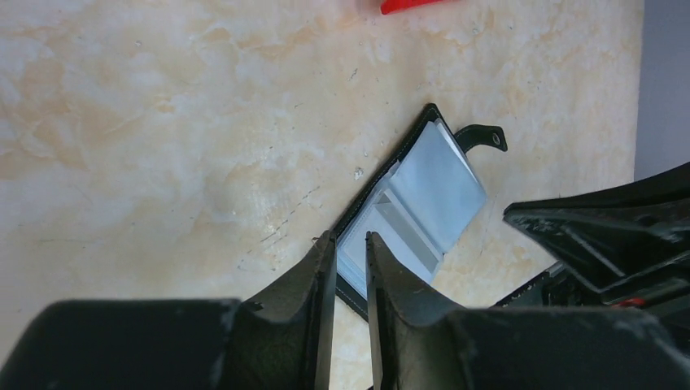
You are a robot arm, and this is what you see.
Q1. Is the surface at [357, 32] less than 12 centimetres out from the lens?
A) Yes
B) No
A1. B

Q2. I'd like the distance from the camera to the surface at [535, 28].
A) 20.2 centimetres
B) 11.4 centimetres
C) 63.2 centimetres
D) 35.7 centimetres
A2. D

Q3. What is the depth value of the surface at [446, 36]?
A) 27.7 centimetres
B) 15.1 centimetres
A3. A

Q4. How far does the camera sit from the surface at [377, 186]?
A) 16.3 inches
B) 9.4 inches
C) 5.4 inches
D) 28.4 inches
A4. B

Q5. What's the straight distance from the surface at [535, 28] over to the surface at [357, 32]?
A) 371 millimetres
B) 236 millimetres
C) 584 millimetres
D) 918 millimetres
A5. B

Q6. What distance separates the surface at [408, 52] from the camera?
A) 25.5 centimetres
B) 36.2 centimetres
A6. A

